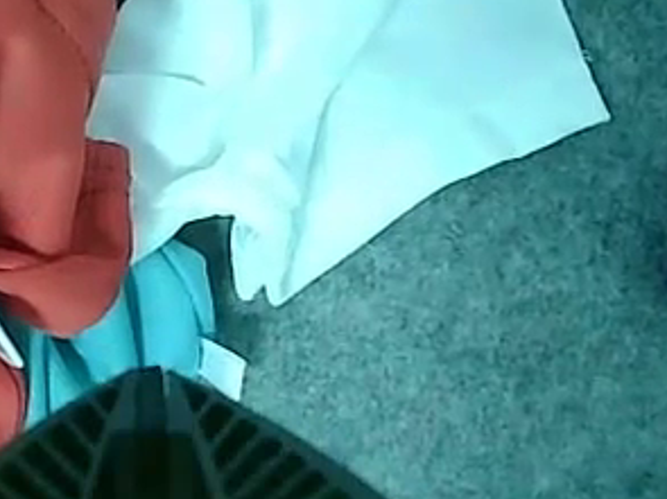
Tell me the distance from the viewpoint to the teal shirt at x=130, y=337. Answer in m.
0.237m.
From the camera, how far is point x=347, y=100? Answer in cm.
24.7cm.
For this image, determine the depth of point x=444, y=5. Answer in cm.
25.0cm.
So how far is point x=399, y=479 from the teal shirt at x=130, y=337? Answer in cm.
8.0cm.
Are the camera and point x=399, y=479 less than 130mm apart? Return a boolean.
False
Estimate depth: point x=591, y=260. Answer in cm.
26.3cm.
